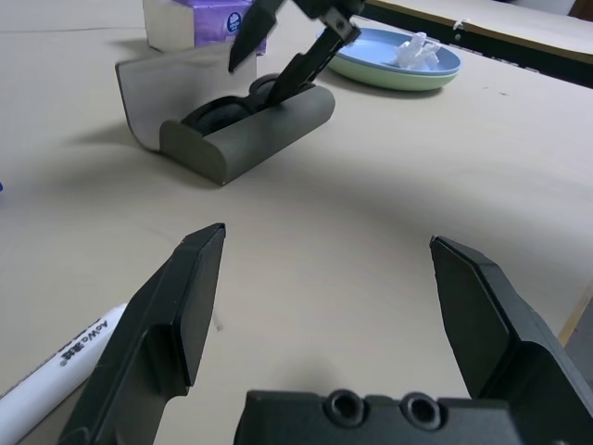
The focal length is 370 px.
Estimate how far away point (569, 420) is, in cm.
6.8
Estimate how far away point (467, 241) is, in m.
0.227
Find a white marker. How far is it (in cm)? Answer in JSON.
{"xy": [33, 398], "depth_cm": 11.7}
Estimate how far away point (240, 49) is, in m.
0.267
